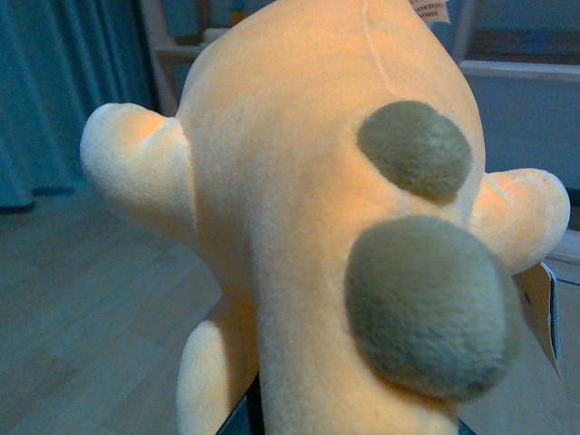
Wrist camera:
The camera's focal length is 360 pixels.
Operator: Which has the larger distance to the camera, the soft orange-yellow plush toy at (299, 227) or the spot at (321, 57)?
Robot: Between the soft orange-yellow plush toy at (299, 227) and the spot at (321, 57), the more distant from the lens is the spot at (321, 57).
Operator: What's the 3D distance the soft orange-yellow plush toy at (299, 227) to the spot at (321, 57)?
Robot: Between the soft orange-yellow plush toy at (299, 227) and the spot at (321, 57), the distance is 52 millimeters.
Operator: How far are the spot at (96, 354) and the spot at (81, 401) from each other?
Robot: Taking depth into account, the spot at (96, 354) and the spot at (81, 401) are 106 millimeters apart.
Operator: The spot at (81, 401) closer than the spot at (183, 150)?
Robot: Nope.
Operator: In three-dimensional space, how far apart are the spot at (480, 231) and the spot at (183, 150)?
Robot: The straight-line distance between the spot at (480, 231) and the spot at (183, 150) is 97 millimeters.
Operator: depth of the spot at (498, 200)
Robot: In this image, the depth of the spot at (498, 200) is roughly 122 millimeters.
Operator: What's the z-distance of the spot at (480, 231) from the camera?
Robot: Judging by eye, the spot at (480, 231) is 118 millimeters from the camera.
